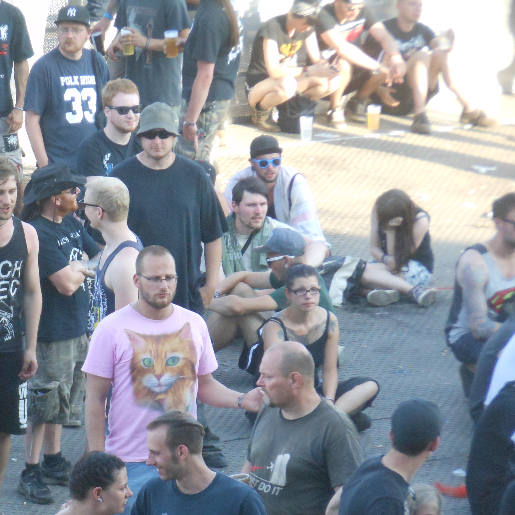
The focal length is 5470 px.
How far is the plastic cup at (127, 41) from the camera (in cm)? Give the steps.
Edge pixels: (125, 27), (129, 56)
Actual size ~ 16.4 cm
Size in the image = sqrt((129 - 125)**2 + (56 - 27)**2) = 29 px
Depth = focal length * actual size / size in the image = 5470 * 16.4 / 29 = 3093.4 cm
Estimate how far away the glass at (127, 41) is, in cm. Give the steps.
Edge pixels: (125, 27), (129, 55)
Actual size ~ 16.5 cm
Size in the image = sqrt((129 - 125)**2 + (55 - 27)**2) = 28 px
Depth = focal length * actual size / size in the image = 5470 * 16.5 / 28 = 3223.4 cm
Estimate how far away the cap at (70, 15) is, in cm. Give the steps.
Edge pixels: (54, 21), (90, 25)
Actual size ~ 20.4 cm
Size in the image = sqrt((90 - 54)**2 + (25 - 21)**2) = 36 px
Depth = focal length * actual size / size in the image = 5470 * 20.4 / 36 = 3099.7 cm
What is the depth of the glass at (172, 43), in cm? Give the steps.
Edge pixels: (171, 29), (172, 58)
Actual size ~ 17.6 cm
Size in the image = sqrt((172 - 171)**2 + (58 - 29)**2) = 29 px
Depth = focal length * actual size / size in the image = 5470 * 17.6 / 29 = 3319.7 cm
